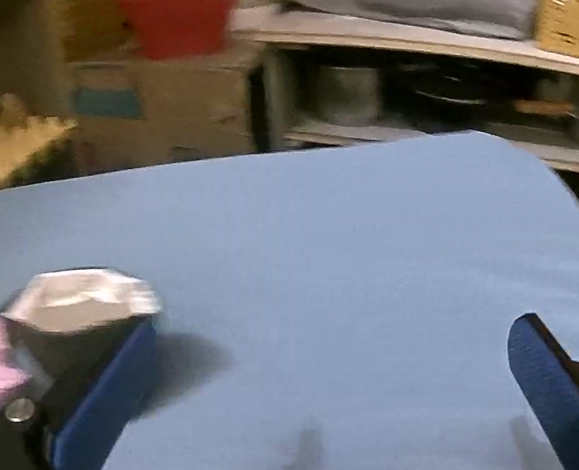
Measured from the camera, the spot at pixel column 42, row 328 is 17.9 cm away.
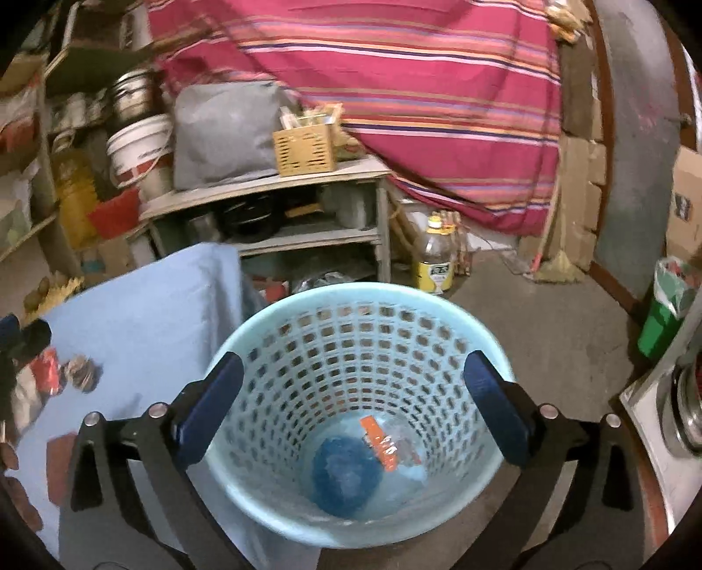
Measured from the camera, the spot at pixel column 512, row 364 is 74.4 cm away.
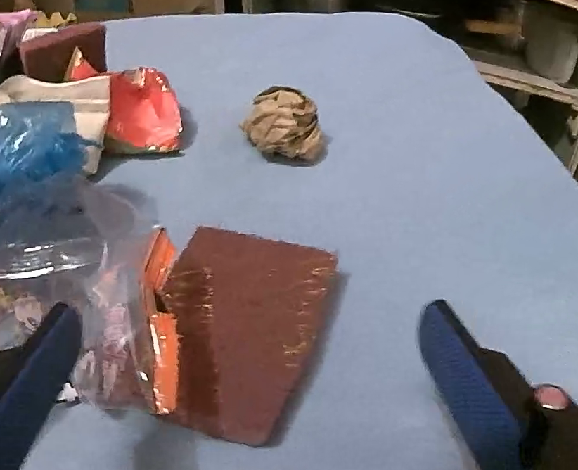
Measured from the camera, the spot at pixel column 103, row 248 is 11.9 cm away.
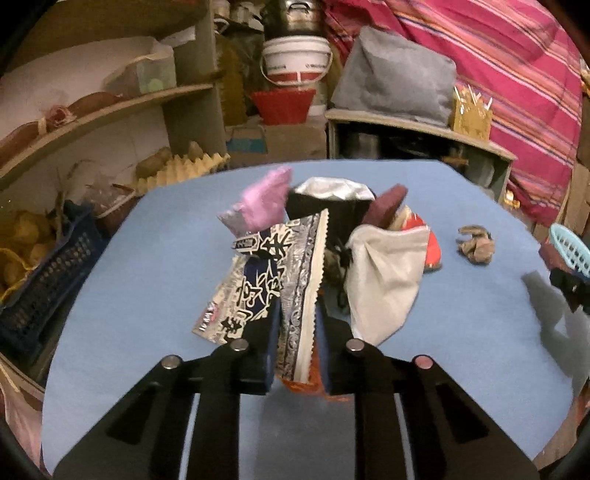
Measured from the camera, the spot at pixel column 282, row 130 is 65.8 cm away.
